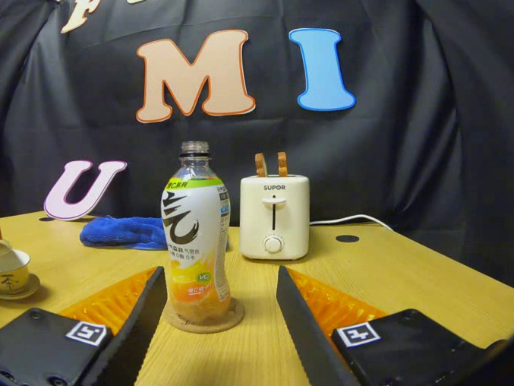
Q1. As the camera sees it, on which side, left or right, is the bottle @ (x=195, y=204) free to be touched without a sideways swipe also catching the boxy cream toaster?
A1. left

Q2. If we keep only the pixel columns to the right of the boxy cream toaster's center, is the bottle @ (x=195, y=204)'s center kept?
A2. no

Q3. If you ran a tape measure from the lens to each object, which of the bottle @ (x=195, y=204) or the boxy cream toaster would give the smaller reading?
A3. the bottle

